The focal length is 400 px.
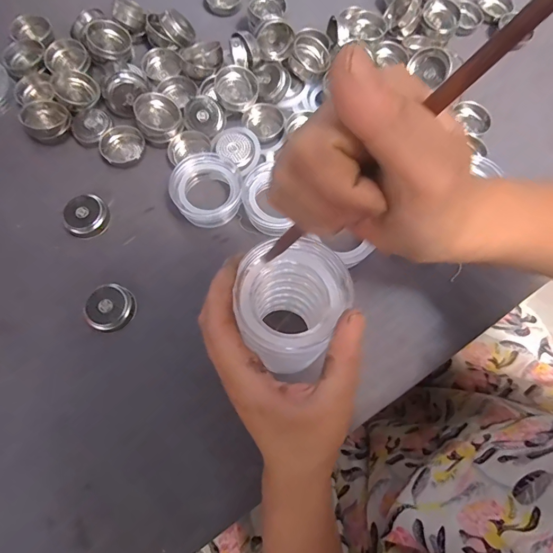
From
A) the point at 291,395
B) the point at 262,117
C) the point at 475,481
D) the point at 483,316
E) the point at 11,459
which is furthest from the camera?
the point at 262,117

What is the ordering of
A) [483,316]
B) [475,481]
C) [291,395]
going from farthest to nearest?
[483,316] > [475,481] > [291,395]

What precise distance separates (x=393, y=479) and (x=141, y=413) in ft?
0.814

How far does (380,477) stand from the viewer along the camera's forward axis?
40.4 cm

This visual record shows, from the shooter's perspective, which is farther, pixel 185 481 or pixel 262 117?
pixel 262 117

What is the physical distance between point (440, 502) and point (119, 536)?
24.7 cm

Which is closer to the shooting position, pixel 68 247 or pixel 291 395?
pixel 291 395

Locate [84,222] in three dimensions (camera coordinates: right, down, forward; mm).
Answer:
(-186, -52, 389)

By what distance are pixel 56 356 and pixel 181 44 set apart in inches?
14.18

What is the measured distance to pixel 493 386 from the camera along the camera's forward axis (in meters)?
0.435

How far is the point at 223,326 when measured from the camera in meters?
0.214

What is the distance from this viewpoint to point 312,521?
0.749 feet

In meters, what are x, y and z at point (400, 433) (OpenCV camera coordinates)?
(0.140, 0.178, 0.454)

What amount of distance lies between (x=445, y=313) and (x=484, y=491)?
14.8 centimetres

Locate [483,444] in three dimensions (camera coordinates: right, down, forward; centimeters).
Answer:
(16.4, 13.4, 31.8)

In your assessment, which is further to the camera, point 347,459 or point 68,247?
point 347,459

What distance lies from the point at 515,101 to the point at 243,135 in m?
0.304

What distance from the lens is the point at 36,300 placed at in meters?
0.370

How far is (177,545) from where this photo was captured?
1.008 ft

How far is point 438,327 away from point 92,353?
315 mm

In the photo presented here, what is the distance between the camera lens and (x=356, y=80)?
0.114 m

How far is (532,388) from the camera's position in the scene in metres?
0.418

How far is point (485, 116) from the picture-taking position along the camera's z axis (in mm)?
446
